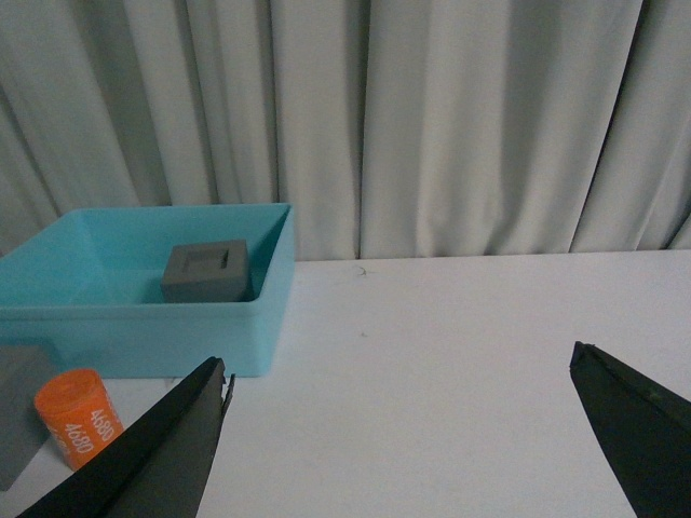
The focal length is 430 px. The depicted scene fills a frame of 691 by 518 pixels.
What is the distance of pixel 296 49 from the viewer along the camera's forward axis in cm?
49.5

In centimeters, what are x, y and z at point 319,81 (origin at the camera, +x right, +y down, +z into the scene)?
(-3.3, -22.3, 52.4)

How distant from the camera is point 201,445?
0.283 ft

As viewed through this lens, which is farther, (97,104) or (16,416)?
(97,104)

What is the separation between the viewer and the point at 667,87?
1.699 ft

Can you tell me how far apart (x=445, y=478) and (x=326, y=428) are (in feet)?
0.380

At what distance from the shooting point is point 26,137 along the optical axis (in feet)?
1.810

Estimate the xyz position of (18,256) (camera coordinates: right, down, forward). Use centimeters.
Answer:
(-38.5, -0.9, 50.1)

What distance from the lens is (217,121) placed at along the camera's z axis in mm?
539

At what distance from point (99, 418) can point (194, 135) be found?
0.361 meters

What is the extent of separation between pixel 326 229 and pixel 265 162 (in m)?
0.134

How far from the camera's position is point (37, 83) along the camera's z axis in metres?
0.508

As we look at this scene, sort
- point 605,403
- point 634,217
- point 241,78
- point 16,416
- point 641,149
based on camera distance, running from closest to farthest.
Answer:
point 605,403 → point 16,416 → point 241,78 → point 641,149 → point 634,217

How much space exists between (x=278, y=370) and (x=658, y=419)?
17.06 inches

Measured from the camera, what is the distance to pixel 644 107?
532 mm

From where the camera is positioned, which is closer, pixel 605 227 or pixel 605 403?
pixel 605 403

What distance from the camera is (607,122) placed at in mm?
546
